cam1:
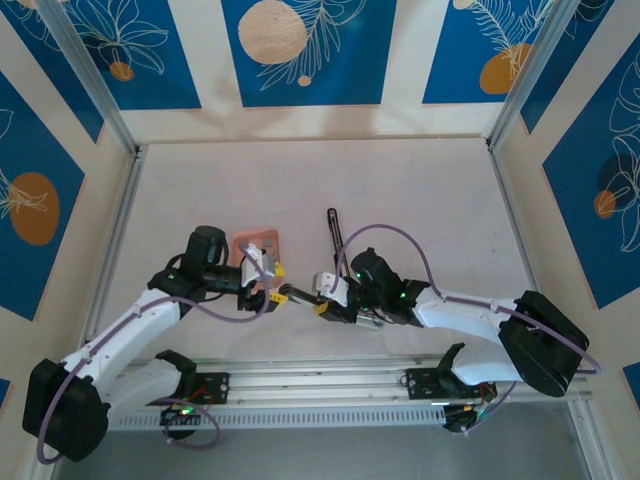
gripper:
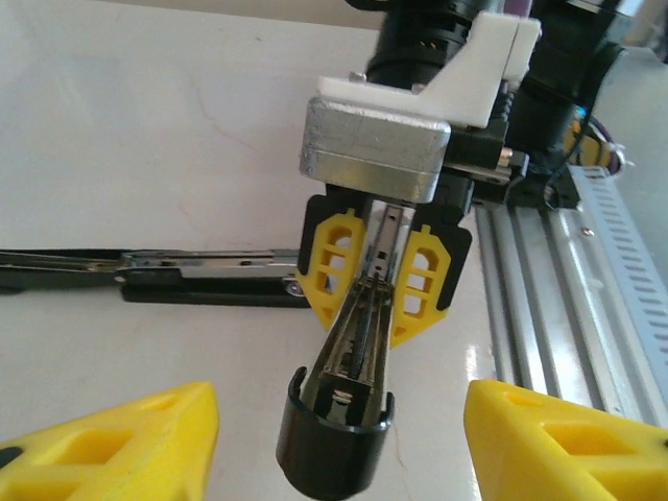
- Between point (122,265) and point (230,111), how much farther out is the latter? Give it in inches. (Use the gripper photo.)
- 6.7 in
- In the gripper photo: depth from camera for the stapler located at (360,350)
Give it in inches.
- 5.0 in
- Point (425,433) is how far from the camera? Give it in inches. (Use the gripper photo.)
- 9.9 in
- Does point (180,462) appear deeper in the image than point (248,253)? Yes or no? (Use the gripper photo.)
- no
